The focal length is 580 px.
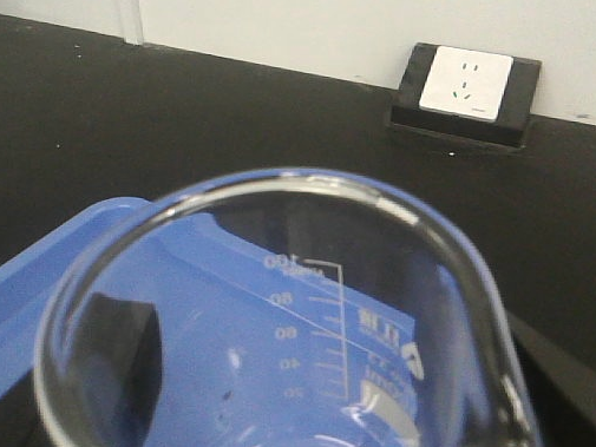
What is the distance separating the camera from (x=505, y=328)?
0.315ft

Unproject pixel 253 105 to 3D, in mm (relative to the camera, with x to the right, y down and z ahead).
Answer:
(-56, -148, 722)

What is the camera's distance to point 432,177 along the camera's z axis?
1.967 feet

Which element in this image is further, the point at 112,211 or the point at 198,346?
the point at 112,211

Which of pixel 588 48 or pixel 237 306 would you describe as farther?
pixel 588 48

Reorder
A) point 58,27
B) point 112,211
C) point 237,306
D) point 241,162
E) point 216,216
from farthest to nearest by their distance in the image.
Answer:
point 58,27 > point 241,162 > point 112,211 > point 237,306 > point 216,216

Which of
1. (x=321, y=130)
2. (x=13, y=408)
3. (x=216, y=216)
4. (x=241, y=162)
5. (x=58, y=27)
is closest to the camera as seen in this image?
(x=13, y=408)

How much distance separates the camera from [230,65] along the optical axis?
0.818 metres

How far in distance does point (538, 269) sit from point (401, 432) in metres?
0.424

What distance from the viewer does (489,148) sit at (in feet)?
2.113

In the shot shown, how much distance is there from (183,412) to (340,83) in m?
0.701

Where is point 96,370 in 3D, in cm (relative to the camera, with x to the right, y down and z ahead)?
(-3.1, 2.3, 9.3)

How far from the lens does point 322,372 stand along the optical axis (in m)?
0.127

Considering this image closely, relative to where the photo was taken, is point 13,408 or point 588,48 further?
point 588,48

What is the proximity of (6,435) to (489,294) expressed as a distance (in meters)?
0.074

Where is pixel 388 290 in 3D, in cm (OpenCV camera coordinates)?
(1.7, 1.2, 11.0)

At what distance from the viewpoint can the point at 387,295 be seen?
0.361 feet

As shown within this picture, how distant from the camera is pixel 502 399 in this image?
0.088 metres

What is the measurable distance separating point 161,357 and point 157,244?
2.2cm

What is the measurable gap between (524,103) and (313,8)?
29.3 cm

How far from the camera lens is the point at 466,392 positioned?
0.093m

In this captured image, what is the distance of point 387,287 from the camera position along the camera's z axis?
11.0 cm

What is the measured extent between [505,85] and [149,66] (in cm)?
47.6
